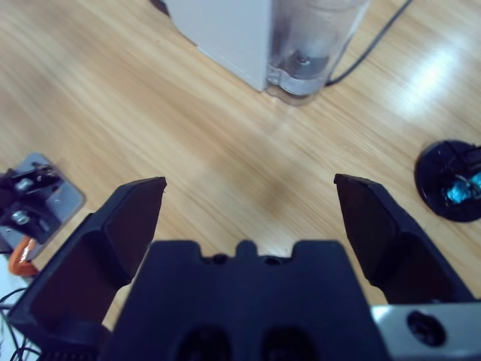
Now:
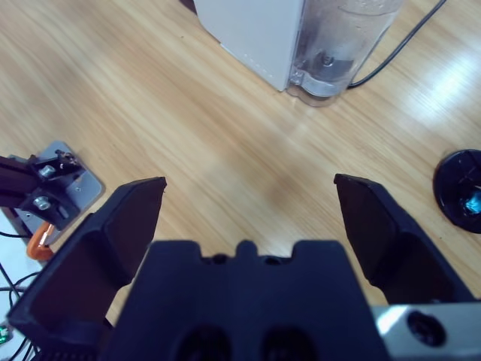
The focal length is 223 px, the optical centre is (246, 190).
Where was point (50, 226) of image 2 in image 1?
[31, 240]
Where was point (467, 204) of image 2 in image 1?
[449, 194]
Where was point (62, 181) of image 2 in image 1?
[41, 194]
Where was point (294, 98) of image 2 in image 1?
[274, 98]
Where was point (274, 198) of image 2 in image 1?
[259, 199]
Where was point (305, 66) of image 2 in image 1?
[281, 65]
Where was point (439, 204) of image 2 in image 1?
[421, 195]
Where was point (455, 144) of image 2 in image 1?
[433, 136]
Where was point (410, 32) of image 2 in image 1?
[385, 27]
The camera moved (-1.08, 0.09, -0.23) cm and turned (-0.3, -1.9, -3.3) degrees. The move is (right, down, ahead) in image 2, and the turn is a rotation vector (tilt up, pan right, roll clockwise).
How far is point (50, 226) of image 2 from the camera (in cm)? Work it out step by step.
Match in image 1: (31, 240)
Lens distortion: too large to triangulate
Depth by eye ≈ 29.0 cm
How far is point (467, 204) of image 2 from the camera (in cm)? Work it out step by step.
Match in image 1: (449, 194)
Lens distortion: too large to triangulate
Depth by eye ≈ 25.5 cm
